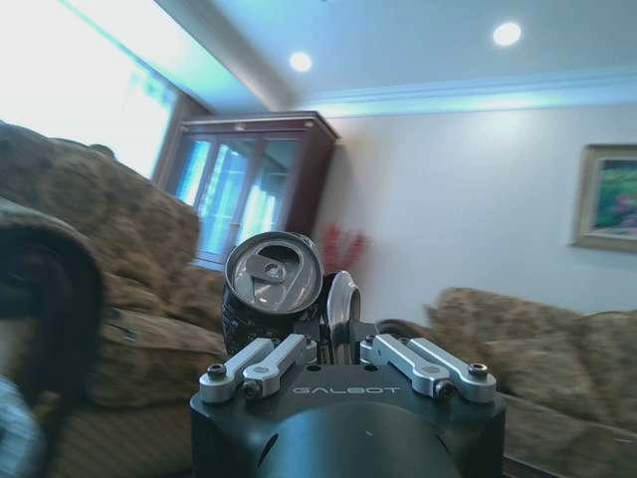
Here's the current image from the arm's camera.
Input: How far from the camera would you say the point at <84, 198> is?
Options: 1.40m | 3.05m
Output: 1.40m
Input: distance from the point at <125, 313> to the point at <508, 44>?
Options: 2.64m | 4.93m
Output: 2.64m
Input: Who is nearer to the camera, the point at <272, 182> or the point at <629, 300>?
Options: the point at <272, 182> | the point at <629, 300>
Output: the point at <629, 300>
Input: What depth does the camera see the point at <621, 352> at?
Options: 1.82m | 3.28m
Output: 1.82m
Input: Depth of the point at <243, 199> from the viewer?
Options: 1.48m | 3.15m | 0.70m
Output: 3.15m
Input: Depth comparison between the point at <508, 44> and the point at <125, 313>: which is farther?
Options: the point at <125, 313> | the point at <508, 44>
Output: the point at <508, 44>
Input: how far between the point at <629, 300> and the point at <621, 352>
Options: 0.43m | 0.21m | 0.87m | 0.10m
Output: 0.43m
